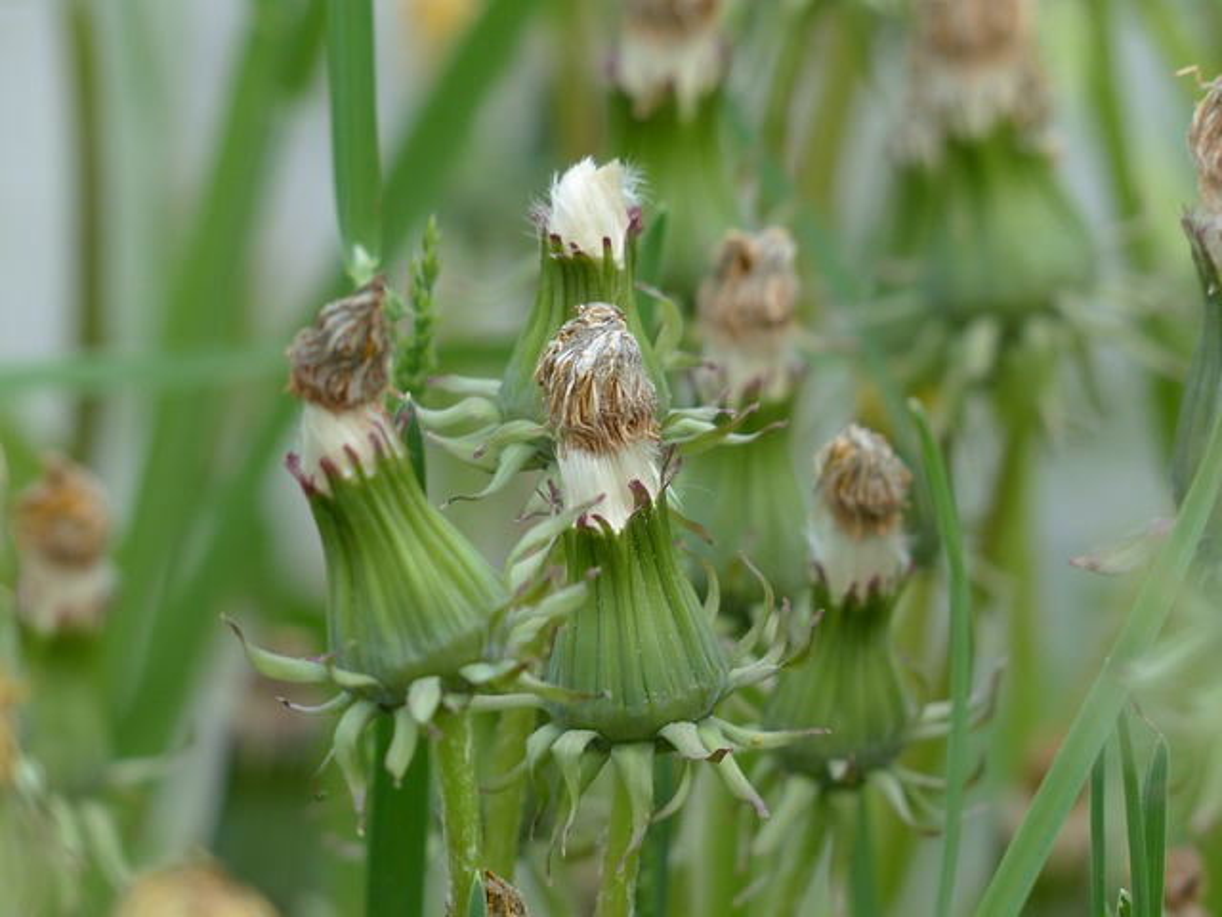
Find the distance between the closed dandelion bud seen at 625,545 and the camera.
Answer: About 20.5 centimeters
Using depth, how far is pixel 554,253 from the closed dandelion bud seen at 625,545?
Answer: About 2.0 centimeters
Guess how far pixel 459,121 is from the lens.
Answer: About 32.7 centimeters
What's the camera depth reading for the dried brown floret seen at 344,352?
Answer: About 20.4 centimeters
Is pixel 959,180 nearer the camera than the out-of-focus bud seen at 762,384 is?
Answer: No
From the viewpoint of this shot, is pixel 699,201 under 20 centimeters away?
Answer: No
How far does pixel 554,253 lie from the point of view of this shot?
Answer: About 21.1 centimeters
